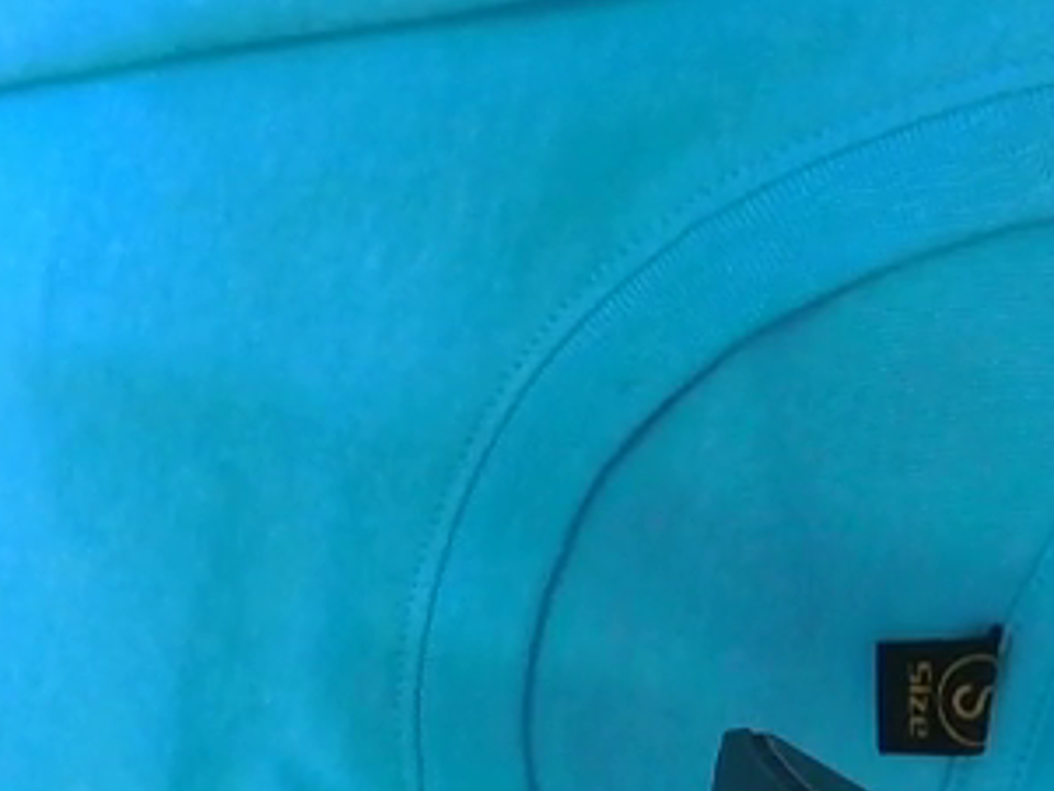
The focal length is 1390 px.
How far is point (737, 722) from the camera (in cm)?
20.5
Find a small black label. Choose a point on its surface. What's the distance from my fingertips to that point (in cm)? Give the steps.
Where the fingertips would meet: pixel (340, 777), depth ≈ 14.9 cm
Small black label: pixel (936, 684), depth ≈ 19.3 cm
Ahead = object depth − fingertip depth = 19.3 − 14.9 = 4.4 cm
Right of the fingertips ≈ 8.2 cm
Down from the fingertips ≈ -0.7 cm
Straight-line distance = √(ahead² + right² + down²) = √(4.4² + 8.2² + (-0.7)²) = 9.3 cm
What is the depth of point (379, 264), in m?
0.20
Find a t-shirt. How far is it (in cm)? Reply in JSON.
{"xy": [299, 306], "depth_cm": 20.2}
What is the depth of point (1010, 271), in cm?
17.8
